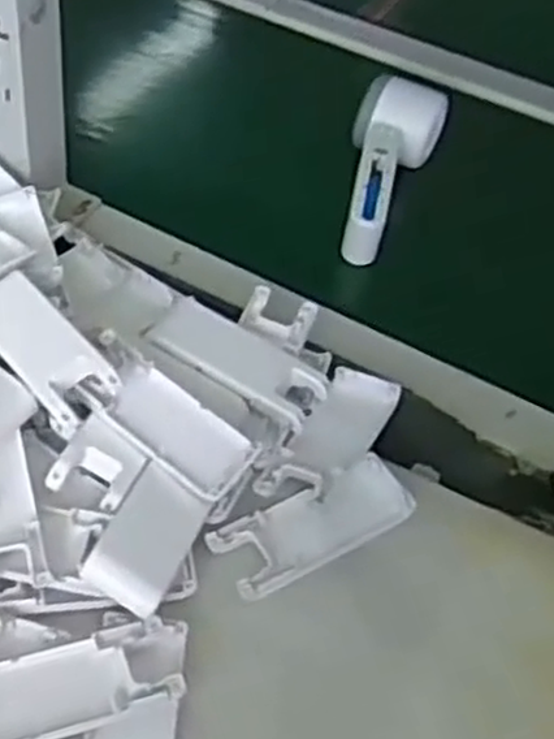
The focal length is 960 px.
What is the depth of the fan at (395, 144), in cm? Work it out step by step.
Edges: (418, 82), (342, 259)
Real size ~ 13.7 cm
Apparent size = sqrt((418 - 342)**2 + (259 - 82)**2) = 193 px
Distance = focal length * real size / apparent size = 960 * 13.7 / 193 = 68.1 cm
